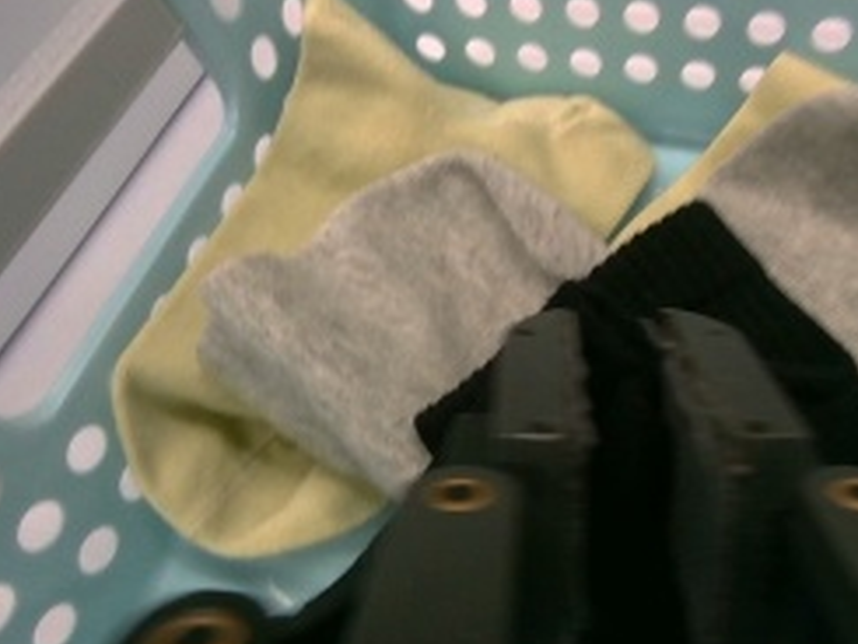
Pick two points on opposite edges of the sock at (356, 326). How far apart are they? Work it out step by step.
Physical size ≈ 7.0 cm
Edges: (274, 424), (492, 164)
Apparent size = √((492 - 274)² + (424 - 164)²) = 339 px
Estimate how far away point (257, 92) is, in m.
0.169
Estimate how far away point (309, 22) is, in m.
0.162
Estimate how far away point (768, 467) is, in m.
0.073
